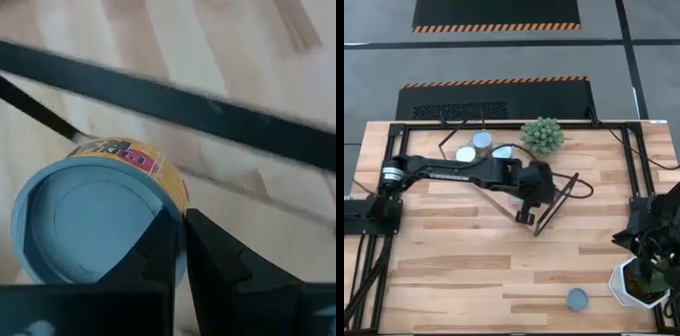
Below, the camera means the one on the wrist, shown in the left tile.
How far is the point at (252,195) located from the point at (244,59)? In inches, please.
Close to 4.9 inches.
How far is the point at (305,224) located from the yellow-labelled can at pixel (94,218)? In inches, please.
Close to 7.0 inches.
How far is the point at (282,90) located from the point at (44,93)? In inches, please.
Close to 9.2 inches.
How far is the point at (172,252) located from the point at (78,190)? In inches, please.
Close to 2.1 inches.
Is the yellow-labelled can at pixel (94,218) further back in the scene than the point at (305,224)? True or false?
False.
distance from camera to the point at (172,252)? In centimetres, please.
The depth is 7.2 centimetres.
